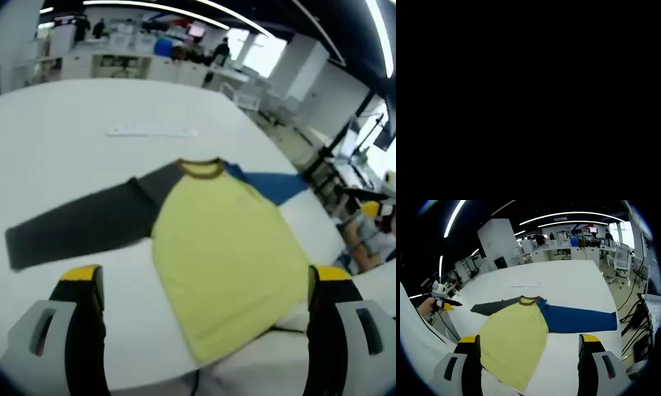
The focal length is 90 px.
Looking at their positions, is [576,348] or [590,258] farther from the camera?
[590,258]

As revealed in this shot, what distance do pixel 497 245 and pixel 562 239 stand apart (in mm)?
2291

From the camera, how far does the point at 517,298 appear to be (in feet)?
1.775

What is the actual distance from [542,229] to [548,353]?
22.951 feet

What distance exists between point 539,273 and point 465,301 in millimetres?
897

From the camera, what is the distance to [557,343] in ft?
0.841

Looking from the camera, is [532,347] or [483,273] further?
[483,273]

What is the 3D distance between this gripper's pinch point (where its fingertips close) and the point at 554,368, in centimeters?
18.0

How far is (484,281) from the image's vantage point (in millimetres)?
1193

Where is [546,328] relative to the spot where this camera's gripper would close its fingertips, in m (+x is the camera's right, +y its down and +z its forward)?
(0.054, 0.060, 0.189)

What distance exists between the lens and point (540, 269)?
33.60 inches

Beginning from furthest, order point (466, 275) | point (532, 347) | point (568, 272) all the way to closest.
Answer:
point (466, 275) → point (568, 272) → point (532, 347)

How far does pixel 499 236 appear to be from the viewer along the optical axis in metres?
2.432

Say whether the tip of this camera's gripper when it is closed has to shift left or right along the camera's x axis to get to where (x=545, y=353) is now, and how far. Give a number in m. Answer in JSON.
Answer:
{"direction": "right", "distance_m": 0.043}

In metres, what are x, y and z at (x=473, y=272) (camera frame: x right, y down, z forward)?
(-3.975, -1.821, 5.019)

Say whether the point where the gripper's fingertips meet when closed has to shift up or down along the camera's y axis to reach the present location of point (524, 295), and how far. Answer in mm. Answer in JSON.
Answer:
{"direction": "up", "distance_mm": 71}

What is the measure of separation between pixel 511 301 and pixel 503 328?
204 mm

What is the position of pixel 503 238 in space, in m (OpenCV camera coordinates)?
(-0.975, -2.243, 2.595)

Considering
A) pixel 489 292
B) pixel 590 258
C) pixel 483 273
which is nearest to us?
pixel 489 292

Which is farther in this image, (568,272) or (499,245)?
(499,245)

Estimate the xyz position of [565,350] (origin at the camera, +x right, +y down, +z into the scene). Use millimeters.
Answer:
(116, 169, 228)

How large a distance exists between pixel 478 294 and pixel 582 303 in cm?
96.8

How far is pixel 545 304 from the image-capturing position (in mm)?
419

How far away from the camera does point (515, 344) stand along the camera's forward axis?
29.4 centimetres

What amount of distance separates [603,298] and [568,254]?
422.9 cm

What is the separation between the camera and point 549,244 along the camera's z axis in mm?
1980

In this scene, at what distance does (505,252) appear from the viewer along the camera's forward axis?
9.186ft
